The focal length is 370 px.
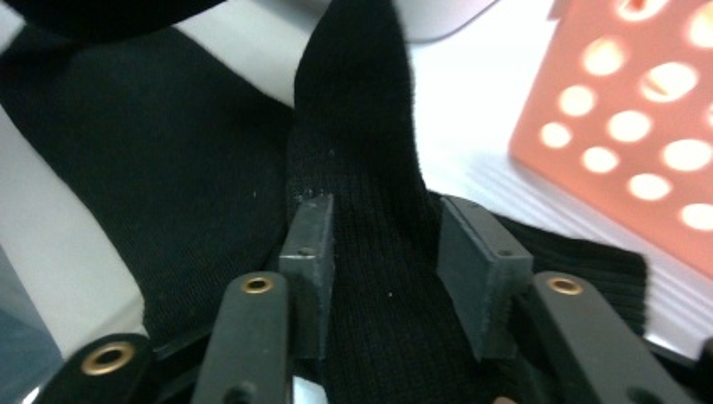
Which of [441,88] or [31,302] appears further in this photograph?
[441,88]

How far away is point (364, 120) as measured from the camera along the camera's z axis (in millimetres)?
101

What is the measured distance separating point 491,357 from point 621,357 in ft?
0.088

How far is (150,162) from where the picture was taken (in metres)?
0.126

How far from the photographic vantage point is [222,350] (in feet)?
0.169

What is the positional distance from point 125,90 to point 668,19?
18.7 cm

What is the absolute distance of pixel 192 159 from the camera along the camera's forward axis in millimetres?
127

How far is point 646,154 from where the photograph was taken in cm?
10.1

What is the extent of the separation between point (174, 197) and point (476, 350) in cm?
9.6

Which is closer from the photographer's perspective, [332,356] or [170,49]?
[332,356]

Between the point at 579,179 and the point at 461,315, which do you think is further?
the point at 579,179

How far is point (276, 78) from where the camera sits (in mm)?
168

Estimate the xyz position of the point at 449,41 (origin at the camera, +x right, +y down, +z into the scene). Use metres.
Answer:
(0.047, -0.079, 0.180)

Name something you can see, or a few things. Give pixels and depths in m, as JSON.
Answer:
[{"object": "cloth", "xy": [362, 219], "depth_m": 0.101}]

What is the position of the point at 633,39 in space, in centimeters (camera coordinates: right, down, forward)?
(6.5, -3.8, 8.5)

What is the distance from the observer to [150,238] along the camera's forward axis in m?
0.103

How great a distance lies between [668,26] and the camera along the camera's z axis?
0.258 ft

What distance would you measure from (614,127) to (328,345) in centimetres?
9.8
